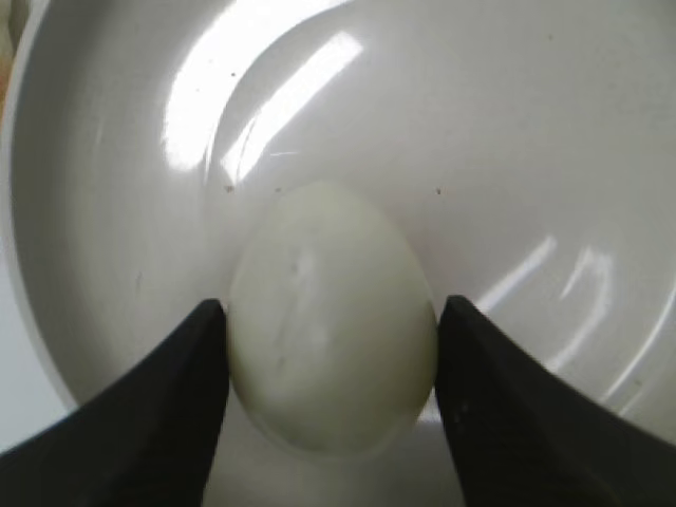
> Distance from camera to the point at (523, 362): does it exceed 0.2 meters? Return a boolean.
false
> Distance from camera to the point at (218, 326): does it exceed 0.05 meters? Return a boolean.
true
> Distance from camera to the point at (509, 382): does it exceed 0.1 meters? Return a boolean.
false
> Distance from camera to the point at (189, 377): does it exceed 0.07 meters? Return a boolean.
true
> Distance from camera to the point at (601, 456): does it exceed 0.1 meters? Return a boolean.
false
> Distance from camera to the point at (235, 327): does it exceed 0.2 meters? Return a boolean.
false
